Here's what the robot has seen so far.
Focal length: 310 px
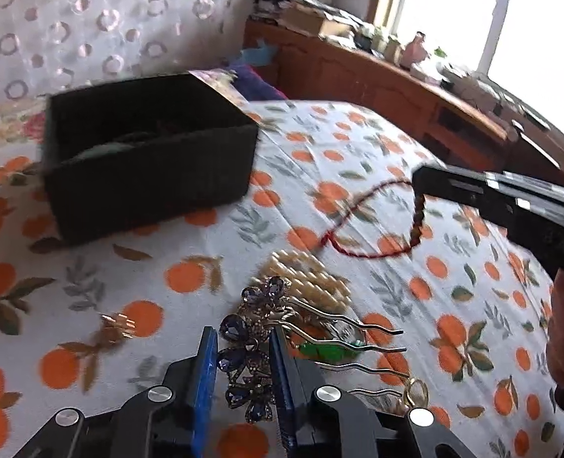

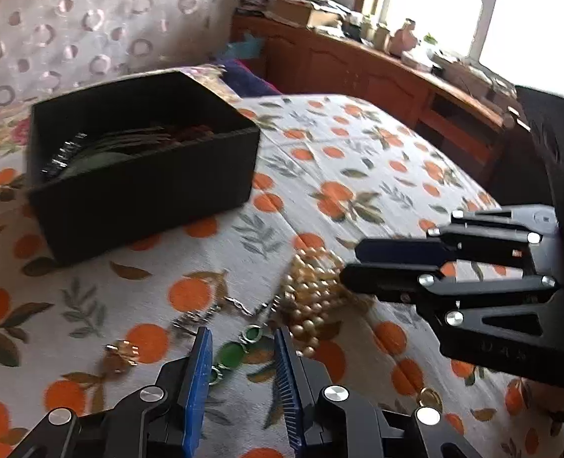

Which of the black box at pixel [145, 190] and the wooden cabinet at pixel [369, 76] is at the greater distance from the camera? Farther: the wooden cabinet
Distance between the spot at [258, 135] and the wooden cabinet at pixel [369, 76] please ~1386 millimetres
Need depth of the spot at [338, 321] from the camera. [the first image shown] Estimated at 157 millimetres.
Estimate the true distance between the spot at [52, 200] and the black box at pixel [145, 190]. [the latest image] roughly 48 millimetres
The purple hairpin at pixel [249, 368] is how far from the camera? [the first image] It's about 111 millimetres away.
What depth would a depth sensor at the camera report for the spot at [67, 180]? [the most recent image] The depth is 109 millimetres.
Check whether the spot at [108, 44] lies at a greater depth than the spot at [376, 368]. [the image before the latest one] Yes
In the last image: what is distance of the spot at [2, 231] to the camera 144 millimetres.
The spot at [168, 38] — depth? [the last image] Depth: 1646 millimetres.
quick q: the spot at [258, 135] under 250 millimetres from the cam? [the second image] Yes
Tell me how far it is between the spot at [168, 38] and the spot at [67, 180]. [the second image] The distance is about 2077 millimetres.
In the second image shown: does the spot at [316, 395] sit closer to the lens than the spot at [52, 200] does Yes
